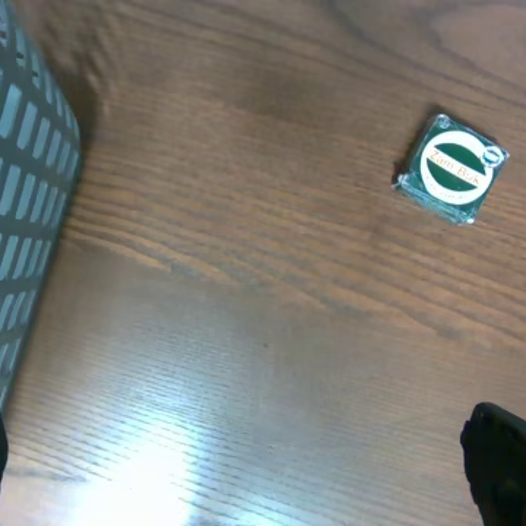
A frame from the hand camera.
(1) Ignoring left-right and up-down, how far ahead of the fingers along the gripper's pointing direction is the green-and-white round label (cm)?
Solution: 29 cm
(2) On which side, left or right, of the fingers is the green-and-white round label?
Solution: right
